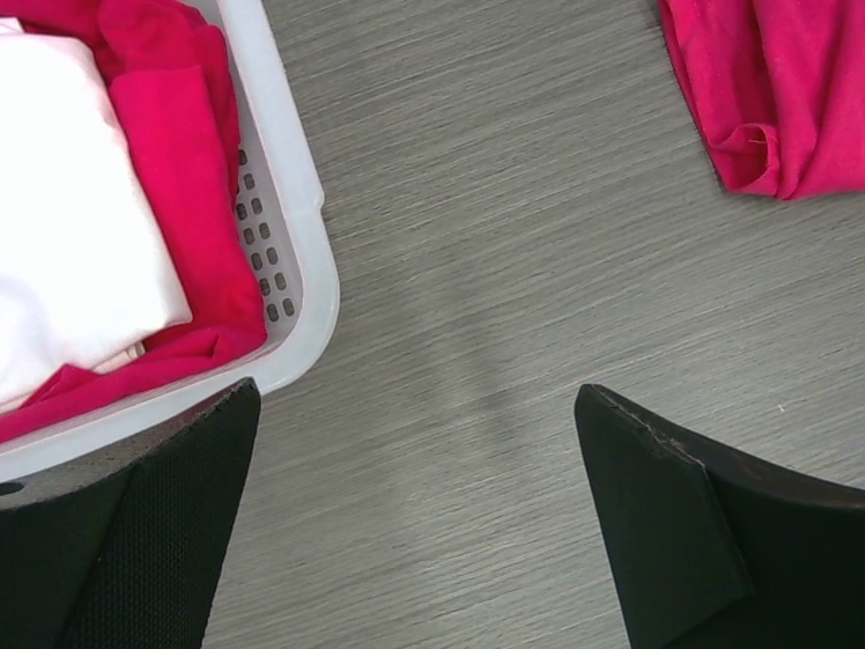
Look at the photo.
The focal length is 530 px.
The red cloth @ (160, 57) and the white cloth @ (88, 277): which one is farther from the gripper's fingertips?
the red cloth
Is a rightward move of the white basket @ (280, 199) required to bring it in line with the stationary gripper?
yes
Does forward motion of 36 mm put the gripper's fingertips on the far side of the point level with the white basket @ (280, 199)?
no
